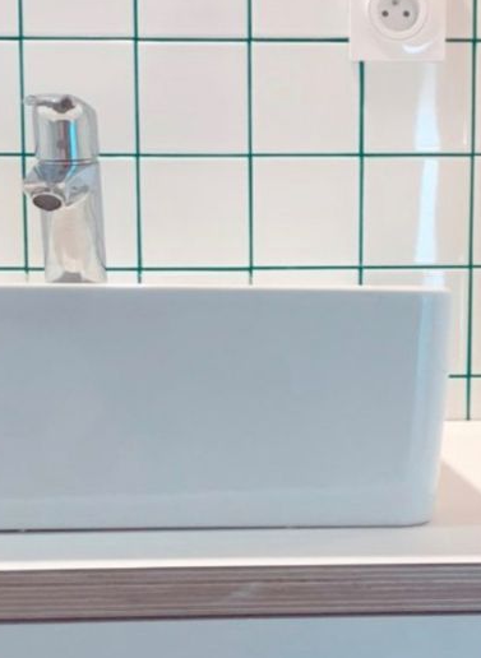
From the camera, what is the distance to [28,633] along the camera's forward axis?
534 millimetres

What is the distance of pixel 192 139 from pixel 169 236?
11 centimetres

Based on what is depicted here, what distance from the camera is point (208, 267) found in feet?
3.29

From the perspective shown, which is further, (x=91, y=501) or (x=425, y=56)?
(x=425, y=56)

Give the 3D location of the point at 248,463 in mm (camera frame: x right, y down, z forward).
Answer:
(5, 93, 614)

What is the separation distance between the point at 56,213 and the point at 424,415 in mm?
422

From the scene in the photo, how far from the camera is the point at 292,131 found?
3.27ft

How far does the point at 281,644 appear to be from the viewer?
0.53 metres

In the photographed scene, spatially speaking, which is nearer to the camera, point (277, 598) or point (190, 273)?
point (277, 598)

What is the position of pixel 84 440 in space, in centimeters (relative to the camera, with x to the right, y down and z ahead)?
(-11, 8, 61)

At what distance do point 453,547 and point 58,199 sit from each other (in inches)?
18.9

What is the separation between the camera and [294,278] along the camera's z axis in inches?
39.5

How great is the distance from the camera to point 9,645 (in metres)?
0.53

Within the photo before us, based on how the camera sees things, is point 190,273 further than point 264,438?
Yes

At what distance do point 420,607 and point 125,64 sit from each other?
686 millimetres

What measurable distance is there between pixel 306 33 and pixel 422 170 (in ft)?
0.64

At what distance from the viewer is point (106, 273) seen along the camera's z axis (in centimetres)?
94

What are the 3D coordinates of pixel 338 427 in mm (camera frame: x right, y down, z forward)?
(68, 69, 612)

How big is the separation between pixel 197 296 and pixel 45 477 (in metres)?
0.16

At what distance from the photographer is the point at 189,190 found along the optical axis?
999 mm

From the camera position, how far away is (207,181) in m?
1.00
